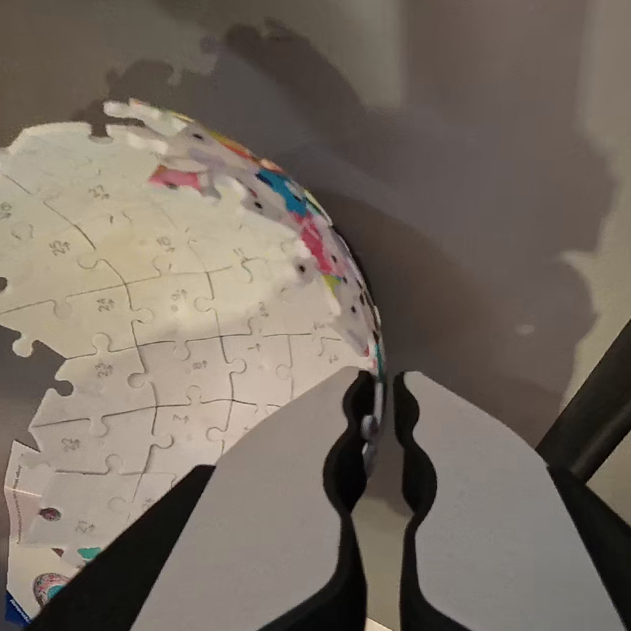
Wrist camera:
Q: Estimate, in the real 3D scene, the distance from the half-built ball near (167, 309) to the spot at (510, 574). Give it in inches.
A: around 6in
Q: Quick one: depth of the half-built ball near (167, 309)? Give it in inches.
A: around 8in
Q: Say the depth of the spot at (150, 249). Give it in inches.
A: around 7in
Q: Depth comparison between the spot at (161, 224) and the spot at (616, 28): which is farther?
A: the spot at (161, 224)
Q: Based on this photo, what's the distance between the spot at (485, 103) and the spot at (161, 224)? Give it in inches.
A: around 4in
